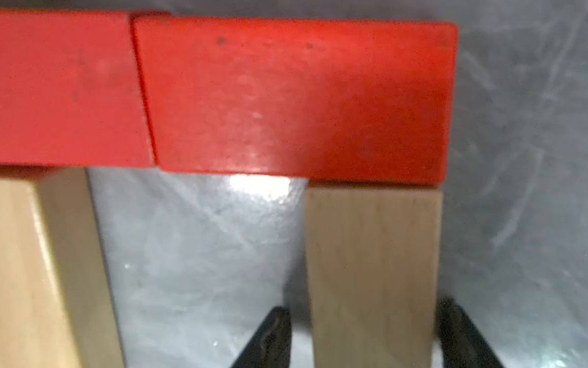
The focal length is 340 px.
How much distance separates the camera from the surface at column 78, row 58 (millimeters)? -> 71
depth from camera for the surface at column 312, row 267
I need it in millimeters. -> 82
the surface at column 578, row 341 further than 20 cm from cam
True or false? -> false
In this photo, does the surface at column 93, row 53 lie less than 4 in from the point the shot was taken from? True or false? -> true
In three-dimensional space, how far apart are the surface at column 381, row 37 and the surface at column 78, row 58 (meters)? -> 0.058
